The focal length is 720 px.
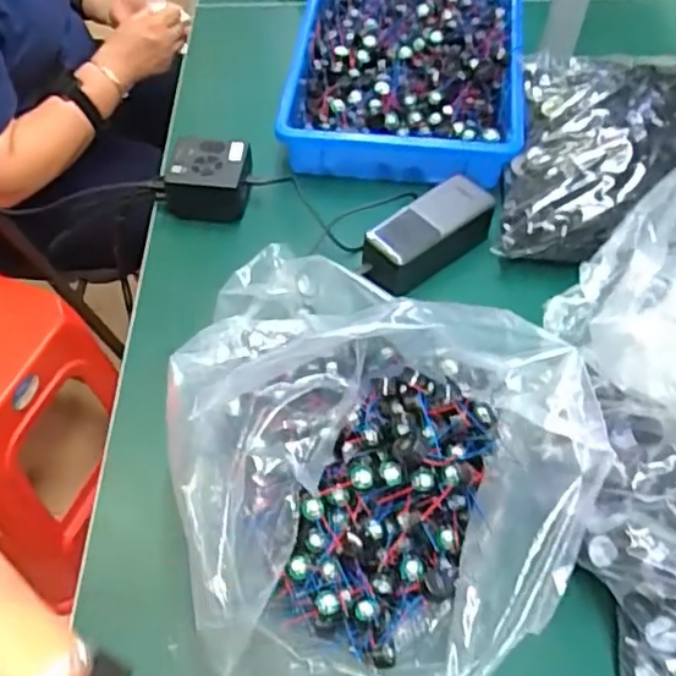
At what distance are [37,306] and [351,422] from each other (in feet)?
2.314

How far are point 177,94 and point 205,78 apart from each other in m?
0.048

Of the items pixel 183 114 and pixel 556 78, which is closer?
pixel 556 78

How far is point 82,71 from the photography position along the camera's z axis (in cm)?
100.9

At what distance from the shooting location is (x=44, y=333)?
1013 mm

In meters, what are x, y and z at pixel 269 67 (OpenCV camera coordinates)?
(-0.097, -0.367, 1.031)

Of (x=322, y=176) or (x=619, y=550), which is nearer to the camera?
(x=619, y=550)

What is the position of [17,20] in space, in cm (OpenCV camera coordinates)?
(-43.1, -42.3, 98.2)

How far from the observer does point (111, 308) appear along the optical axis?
4.821 ft

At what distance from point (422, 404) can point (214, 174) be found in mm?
382

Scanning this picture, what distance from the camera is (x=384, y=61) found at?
0.878 metres

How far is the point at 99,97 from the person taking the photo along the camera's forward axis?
103.0cm

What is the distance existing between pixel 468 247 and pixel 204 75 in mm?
524

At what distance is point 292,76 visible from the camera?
2.817 feet

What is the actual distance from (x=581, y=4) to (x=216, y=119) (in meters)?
0.474

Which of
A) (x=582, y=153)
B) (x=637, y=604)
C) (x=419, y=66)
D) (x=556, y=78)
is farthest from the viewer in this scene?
(x=419, y=66)

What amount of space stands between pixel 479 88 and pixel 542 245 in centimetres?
24.0

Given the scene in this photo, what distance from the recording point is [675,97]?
0.709 m

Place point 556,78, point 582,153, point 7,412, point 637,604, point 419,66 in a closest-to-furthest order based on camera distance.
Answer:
1. point 637,604
2. point 582,153
3. point 556,78
4. point 419,66
5. point 7,412

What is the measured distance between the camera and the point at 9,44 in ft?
3.157

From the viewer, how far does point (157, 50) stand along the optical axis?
40.14 inches

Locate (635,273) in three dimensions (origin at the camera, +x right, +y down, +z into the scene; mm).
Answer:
(168, -35, 435)

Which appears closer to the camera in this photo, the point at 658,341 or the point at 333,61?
the point at 658,341
